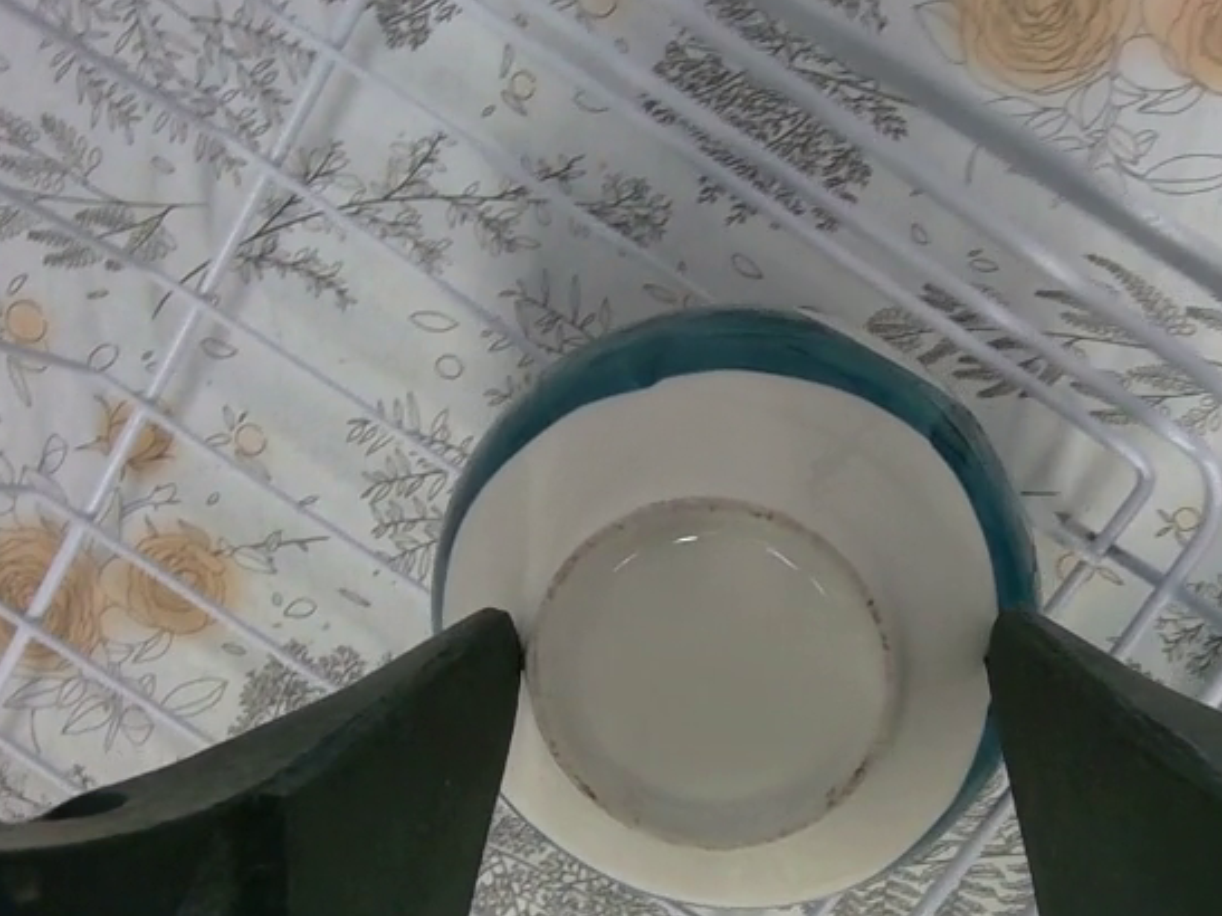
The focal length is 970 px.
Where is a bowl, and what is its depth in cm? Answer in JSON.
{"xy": [738, 528], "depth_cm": 13.3}
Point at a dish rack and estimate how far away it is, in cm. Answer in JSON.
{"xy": [850, 233], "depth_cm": 22.0}
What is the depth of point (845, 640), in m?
0.135
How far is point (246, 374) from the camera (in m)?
0.236
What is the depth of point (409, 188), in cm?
22.6
